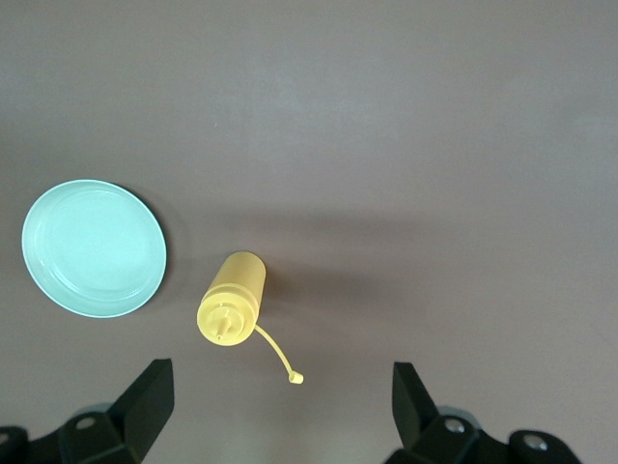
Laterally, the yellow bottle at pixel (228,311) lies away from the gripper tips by 7.1cm to the left.
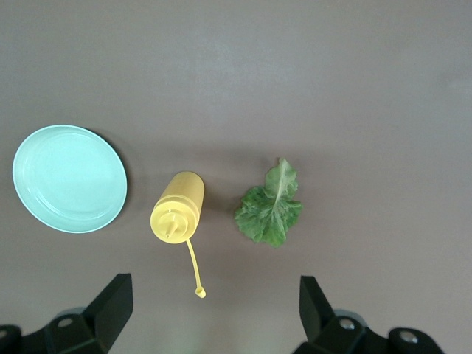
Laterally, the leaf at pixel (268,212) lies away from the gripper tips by 7.0cm to the right.
